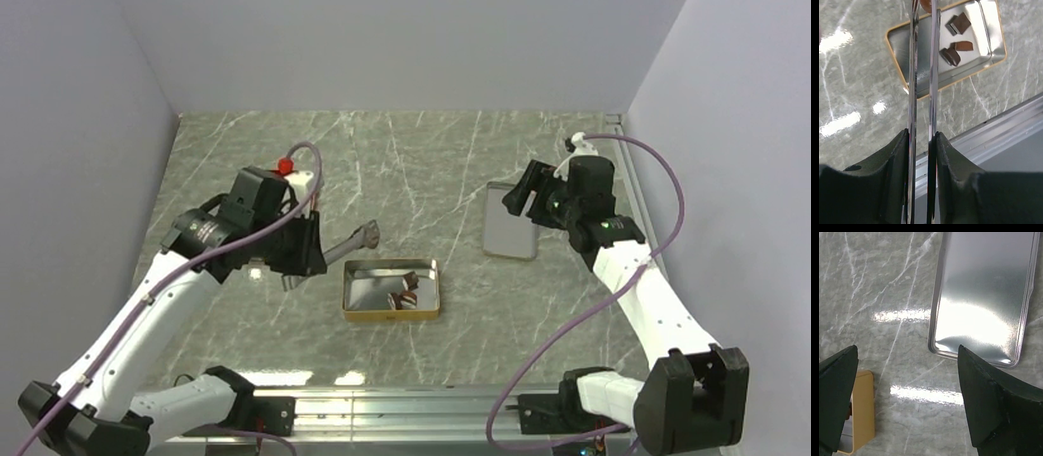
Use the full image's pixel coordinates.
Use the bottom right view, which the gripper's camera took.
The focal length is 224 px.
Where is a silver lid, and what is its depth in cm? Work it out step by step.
Location: (987, 285)
Edge pixels: (935, 277), (1032, 290)
Span in the image = √((1032 - 935)² + (290 - 277)²) = 98 px
True span ≈ 12.5 cm
Distance = focal length · true span / span in the image = 224 · 12.5 / 98 = 28.6 cm
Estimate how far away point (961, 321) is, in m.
0.303
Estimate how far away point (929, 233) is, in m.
0.329
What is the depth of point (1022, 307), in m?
0.270
